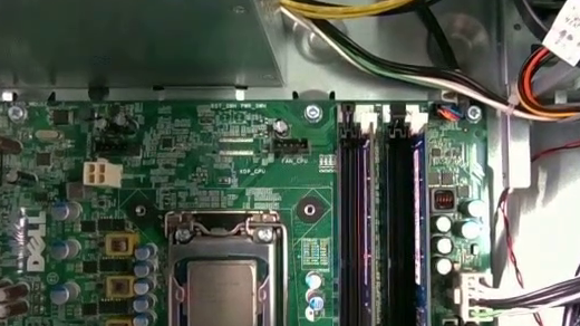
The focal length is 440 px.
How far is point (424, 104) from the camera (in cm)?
20.1
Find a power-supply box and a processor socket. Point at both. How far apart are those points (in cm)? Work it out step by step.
Power-supply box: pixel (121, 10), depth ~ 13.4 cm
Processor socket: pixel (221, 298), depth ~ 18.9 cm
Difference across the image ~ 10.1 cm
Depth difference = 18.9 - 13.4 = 5.5 cm
Distance = sqrt(difference across the image**2 + depth difference**2) = sqrt(10.1**2 + 5.5**2) = 11.5 cm
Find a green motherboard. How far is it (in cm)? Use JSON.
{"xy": [244, 153], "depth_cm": 19.8}
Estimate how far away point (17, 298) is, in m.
0.19
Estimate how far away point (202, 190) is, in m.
0.20
